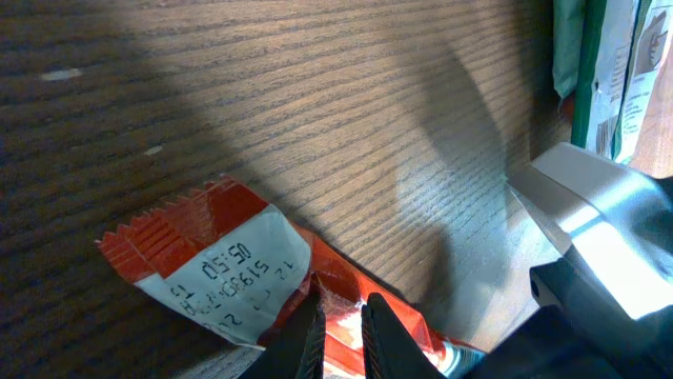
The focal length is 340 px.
Distance from point <207, 207> to point <163, 45>? Answer in m.
about 0.033m

I want to know how far point <256, 280> is from the camera. Answer in m.
about 0.079m

how far away is point <330, 36> from the camera in this shot
Answer in m.
about 0.092m

Checking: how far is point <163, 45> from my camera right now? Answer in m.
about 0.066m

